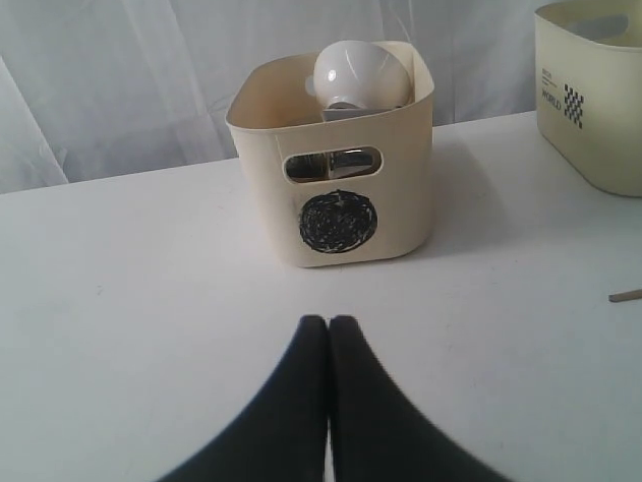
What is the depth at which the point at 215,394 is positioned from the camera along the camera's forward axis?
35.6cm

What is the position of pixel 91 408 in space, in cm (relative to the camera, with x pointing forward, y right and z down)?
(36.4, -16.3, 11.8)

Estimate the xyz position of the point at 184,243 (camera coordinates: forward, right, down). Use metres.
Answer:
(0.546, -0.148, 0.003)

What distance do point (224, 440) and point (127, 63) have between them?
76.6 centimetres

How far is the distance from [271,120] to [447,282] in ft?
0.91

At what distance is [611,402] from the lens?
11.84 inches

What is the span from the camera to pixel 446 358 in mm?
349

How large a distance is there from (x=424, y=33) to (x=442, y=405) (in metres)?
0.55

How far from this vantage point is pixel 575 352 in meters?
0.34

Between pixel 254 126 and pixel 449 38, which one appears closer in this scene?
pixel 254 126

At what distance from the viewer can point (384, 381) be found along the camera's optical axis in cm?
8.8

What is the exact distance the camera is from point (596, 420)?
0.29m

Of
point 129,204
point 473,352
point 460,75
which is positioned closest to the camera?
point 473,352

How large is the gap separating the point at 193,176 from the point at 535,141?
17.82 inches

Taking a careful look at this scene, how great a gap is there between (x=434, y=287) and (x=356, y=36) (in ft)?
1.44

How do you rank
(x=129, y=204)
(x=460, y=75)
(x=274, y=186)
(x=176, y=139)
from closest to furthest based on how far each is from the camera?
(x=274, y=186) → (x=129, y=204) → (x=460, y=75) → (x=176, y=139)

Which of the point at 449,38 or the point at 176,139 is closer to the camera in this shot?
the point at 449,38

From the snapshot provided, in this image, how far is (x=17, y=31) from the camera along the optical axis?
0.71 meters

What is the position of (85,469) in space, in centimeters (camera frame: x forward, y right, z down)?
(32.0, -14.6, 14.1)

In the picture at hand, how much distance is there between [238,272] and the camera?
1.580 ft

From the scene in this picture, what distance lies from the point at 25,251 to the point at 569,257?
1.886 ft

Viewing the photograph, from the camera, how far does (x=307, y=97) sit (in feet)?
1.96

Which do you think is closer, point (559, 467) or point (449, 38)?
point (559, 467)
